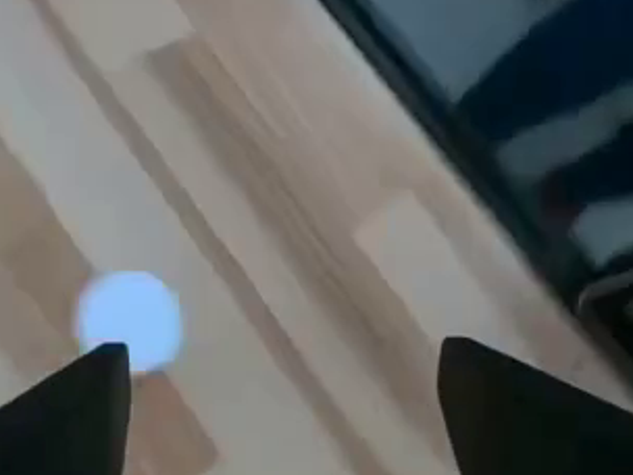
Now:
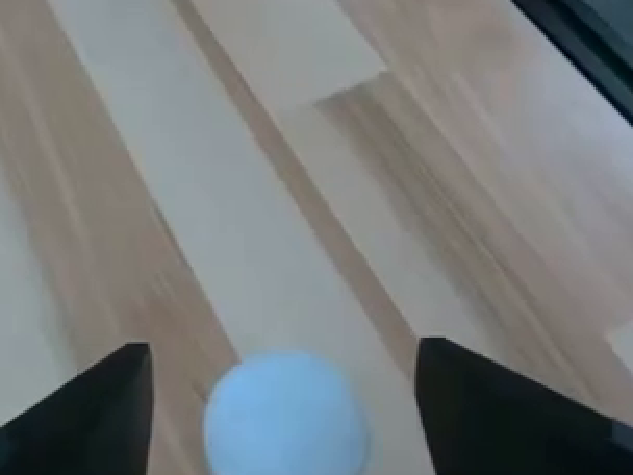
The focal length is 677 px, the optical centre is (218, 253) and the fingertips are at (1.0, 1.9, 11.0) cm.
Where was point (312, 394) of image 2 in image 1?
[157, 303]
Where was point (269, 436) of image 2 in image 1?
[122, 328]
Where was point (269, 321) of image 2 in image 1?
[116, 243]
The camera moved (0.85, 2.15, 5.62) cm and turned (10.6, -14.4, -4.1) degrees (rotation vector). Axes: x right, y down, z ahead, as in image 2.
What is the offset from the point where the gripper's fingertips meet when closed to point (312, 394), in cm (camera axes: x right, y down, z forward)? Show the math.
Same point in image 1: (157, 303)
Lens distortion: small
With the camera's turn undone = (157, 303) rotated by (-10.6, 14.4, 4.1) degrees = (321, 435)
Parallax in y = 435 − 394 = 41 px
Pixels from centre = 435 − 253 = 182 px
Depth = (focal length × move down − pixels from centre × move ahead) / parallax = (677 × 2.15 − 182 × 5.62) / 41 = (1455.55 − 1022.84) / 41 = 432.71 / 41 = 10.6 cm
Right of the camera = (x − centre x) × depth / focal length = (312 − 218) × 10.6 / 677 = 1.5 cm
Down from the camera = (y − centre y) × depth / focal length = (394 − 253) × 10.6 / 677 = 2.2 cm
Offset = (right, down, depth) − fingertips = (1.5, 2.2, 10.6) − (1.0, 1.9, 11.0) = (0.5, 0.3, -0.4) cm
Between the fingers? yes
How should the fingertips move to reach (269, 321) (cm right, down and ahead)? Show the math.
Same point in image 1: (116, 243)
Lens distortion: small
With the camera's turn undone = (116, 243) rotated by (-10.6, 14.4, 4.1) degrees = (284, 368)
Parallax in y = 368 − 321 = 47 px
Pixels from centre = 368 − 253 = 115 px
Depth = (focal length × move down − pixels from centre × move ahead) / parallax = (677 × 2.15 − 115 × 5.62) / 47 = (1455.55 − 646.3) / 47 = 809.25 / 47 = 17.2 cm
Right of the camera = (x − centre x) × depth / focal length = (269 − 218) × 17.2 / 677 = 1.3 cm
Down from the camera = (y − centre y) × depth / focal length = (321 − 253) × 17.2 / 677 = 1.7 cm
Offset = (right, down, depth) − fingertips = (1.3, 1.7, 17.2) − (1.0, 1.9, 11.0) = (0.3, -0.2, 6.2) cm
Between the fingers? no
